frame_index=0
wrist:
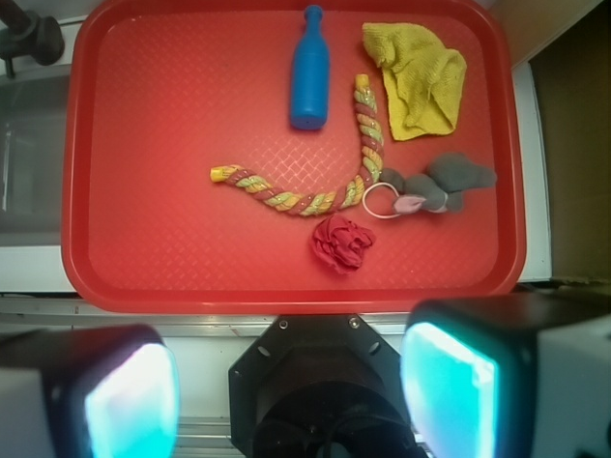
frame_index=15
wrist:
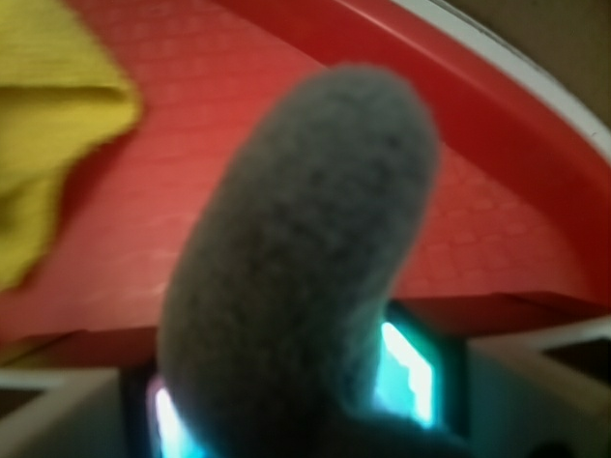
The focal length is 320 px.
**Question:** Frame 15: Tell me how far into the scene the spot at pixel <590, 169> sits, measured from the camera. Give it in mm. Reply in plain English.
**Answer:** 74mm or so.

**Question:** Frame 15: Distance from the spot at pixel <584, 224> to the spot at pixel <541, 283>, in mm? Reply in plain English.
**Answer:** 19mm

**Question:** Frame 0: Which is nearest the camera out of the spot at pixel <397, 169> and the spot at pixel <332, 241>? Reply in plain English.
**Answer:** The spot at pixel <332, 241>, I think.

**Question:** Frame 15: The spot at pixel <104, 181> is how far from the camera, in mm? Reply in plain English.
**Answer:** Its depth is about 73mm.

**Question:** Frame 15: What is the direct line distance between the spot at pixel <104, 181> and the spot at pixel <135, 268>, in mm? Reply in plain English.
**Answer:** approx 23mm

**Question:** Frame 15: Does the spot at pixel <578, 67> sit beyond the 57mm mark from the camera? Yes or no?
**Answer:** yes

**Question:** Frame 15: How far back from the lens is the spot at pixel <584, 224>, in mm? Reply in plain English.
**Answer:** Close to 80mm.

